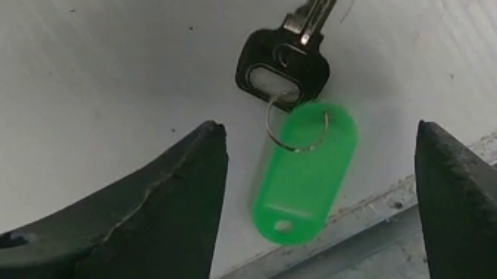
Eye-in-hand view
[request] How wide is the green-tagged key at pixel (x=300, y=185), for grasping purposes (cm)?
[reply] 2.1 centimetres
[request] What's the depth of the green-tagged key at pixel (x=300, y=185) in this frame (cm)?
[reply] 16.7 centimetres
